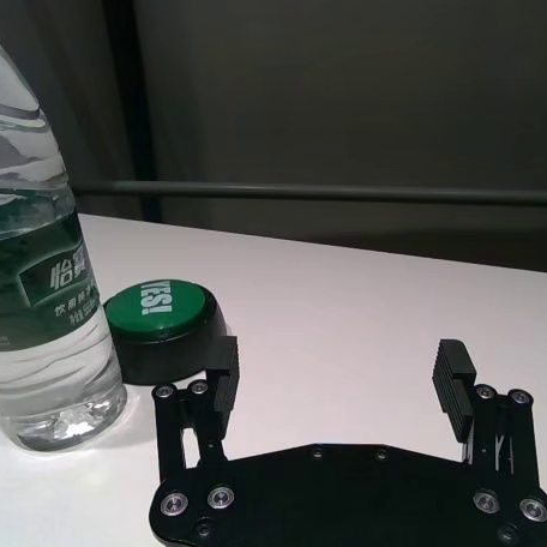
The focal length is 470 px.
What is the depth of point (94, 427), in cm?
24.9
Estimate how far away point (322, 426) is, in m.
0.259
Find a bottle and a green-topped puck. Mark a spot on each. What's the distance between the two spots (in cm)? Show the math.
Bottle: pixel (0, 234), depth ≈ 18.2 cm
Green-topped puck: pixel (166, 323), depth ≈ 26.7 cm
Difference in the image plane ≈ 5.6 cm
Depth difference = 26.7 - 18.2 = 8.5 cm
Straight-line distance = sqrt(difference in the image plane^2 + depth difference^2) = sqrt(5.6^2 + 8.5^2) = 10.2 cm
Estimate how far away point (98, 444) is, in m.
0.248
